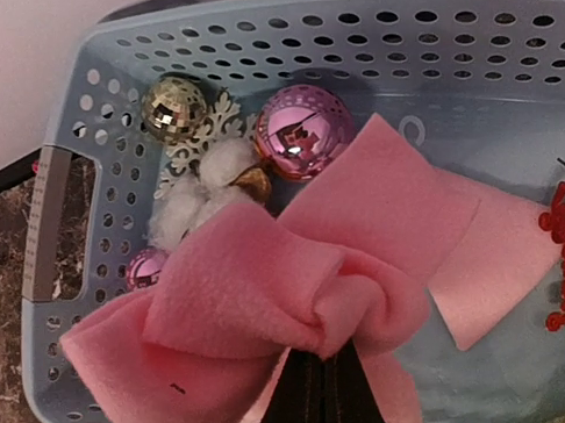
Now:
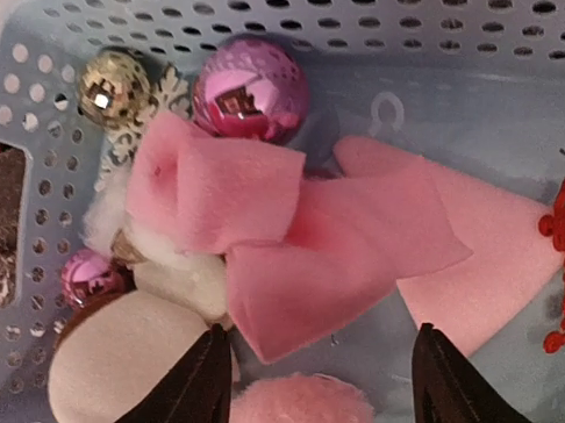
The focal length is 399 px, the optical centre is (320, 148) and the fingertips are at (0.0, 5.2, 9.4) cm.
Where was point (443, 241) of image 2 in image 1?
[459, 238]
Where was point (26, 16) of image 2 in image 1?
[99, 45]
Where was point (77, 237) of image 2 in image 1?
[140, 238]
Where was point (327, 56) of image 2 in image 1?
[361, 83]
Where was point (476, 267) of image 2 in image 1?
[487, 258]
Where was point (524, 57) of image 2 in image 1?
[525, 81]
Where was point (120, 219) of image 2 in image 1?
[186, 222]
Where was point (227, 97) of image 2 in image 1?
[287, 131]
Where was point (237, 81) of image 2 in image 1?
[296, 119]
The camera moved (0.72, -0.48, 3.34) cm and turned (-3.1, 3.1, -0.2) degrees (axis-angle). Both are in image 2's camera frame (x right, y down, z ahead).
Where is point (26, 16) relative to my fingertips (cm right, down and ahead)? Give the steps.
Same point in image 1: (99, 45)
Lens distortion: too large to triangulate
Estimated depth: about 14.0 cm
Right of the camera: about -13.4 cm
Down from the camera: about -6.0 cm
From the fingertips = (right, down, depth) - fingertips = (-13.4, -6.0, 14.0) - (0.0, 5.2, 9.4) = (-13.4, -11.2, 4.6) cm
Between the fingers? no
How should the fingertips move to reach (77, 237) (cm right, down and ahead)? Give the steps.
Same point in image 1: (140, 238)
Lens distortion: too large to triangulate
Estimated depth: about 18.1 cm
Right of the camera: about -12.9 cm
Down from the camera: about 4.7 cm
From the fingertips = (right, down, depth) - fingertips = (-12.9, 4.7, 18.1) - (0.0, 5.2, 9.4) = (-12.9, -0.5, 8.7) cm
Between the fingers? no
